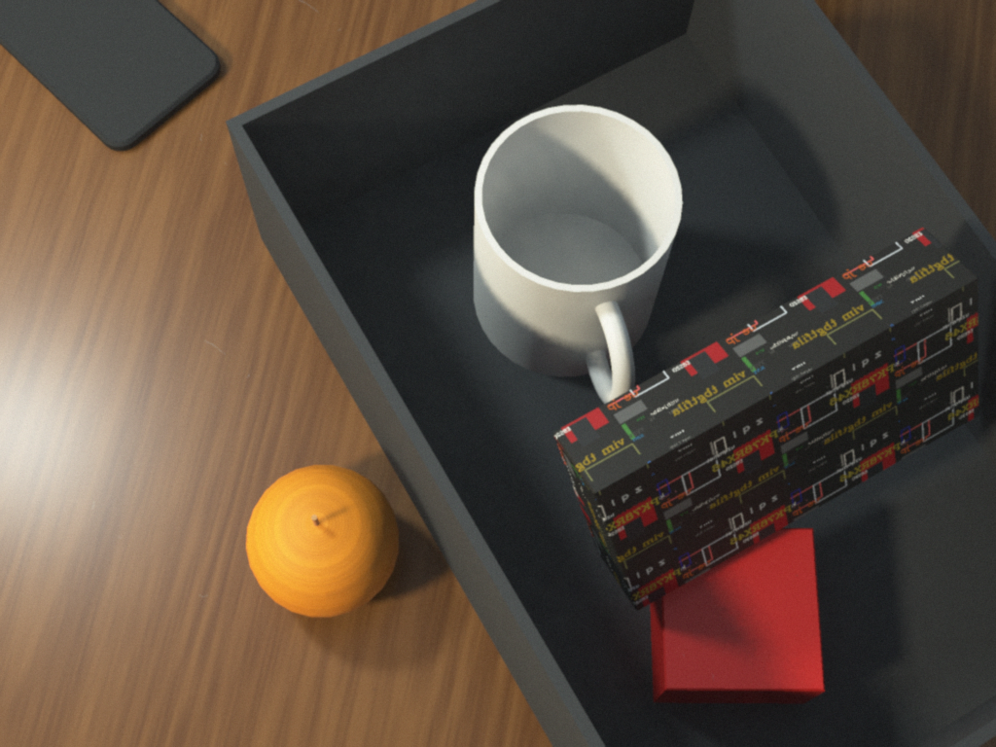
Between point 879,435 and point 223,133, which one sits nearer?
point 879,435

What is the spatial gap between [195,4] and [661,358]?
320mm

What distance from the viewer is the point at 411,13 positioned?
0.81 metres

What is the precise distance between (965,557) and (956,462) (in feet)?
0.15

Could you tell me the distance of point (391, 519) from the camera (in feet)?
2.17

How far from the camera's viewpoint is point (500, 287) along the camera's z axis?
0.66 m

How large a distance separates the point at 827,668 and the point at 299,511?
25.5 centimetres

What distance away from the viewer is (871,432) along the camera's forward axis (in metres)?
0.63

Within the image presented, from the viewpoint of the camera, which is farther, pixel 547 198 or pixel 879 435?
pixel 547 198

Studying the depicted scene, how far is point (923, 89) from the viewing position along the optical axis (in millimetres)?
795

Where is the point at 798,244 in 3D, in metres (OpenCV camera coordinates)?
(0.154, -0.066, 0.759)

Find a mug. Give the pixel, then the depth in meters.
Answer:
(573, 230), 0.755 meters

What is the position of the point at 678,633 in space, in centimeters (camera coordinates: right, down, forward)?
(7.9, 11.4, 64.6)

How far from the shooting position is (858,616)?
0.69 meters

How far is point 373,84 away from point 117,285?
17.7 centimetres

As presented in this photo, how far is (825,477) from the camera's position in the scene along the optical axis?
63.5cm

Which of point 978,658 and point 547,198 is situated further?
point 547,198

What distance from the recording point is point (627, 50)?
2.560 feet
